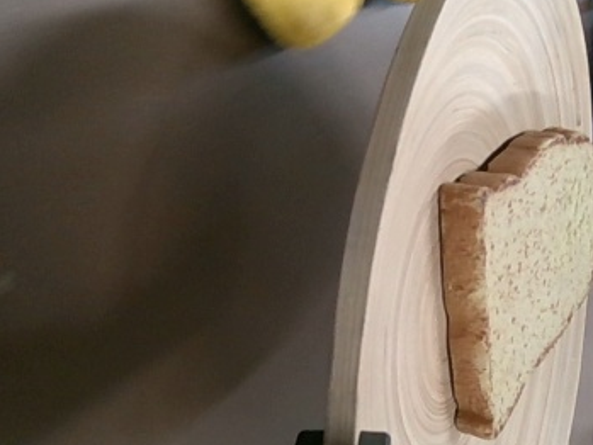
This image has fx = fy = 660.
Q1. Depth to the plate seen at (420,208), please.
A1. 22.1 cm from the camera.

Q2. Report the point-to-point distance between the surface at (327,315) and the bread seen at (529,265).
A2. The distance is about 11.5 cm.

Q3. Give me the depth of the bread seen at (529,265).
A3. Roughly 26.5 cm.

